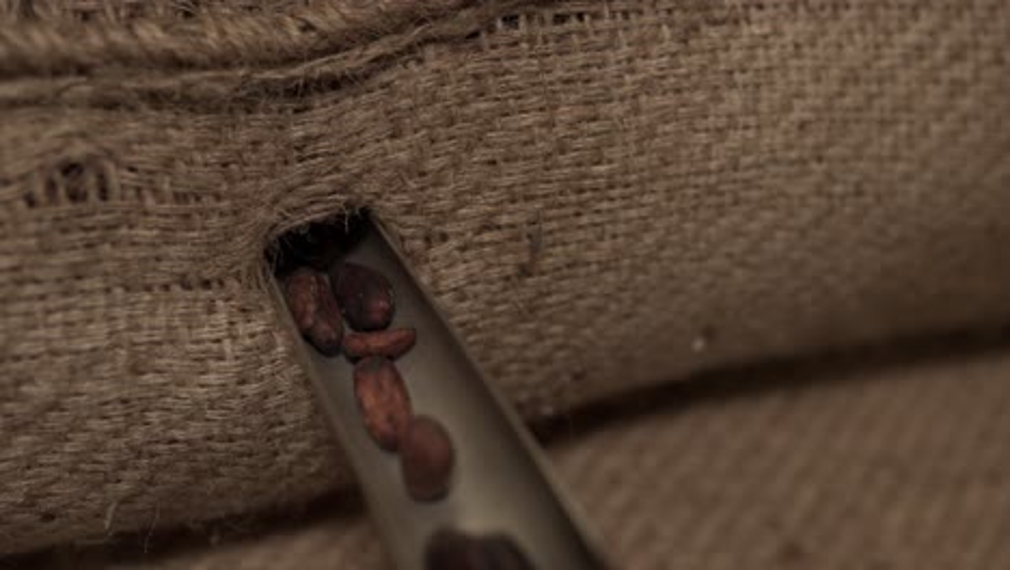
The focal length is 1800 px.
How far from the camera would you say the brown cocoa bean at (383, 400) is (centimeters)? -> approximately 39.7cm
From the camera, how far is the spot at pixel (719, 78) (centimeters)? -> approximately 45.3cm
Find the depth of the spot at pixel (214, 37). Answer in centimeters. -> approximately 38.6cm
I want to know how far the spot at pixel (799, 307) is from the camera. Answer in centimeters. -> approximately 52.1cm
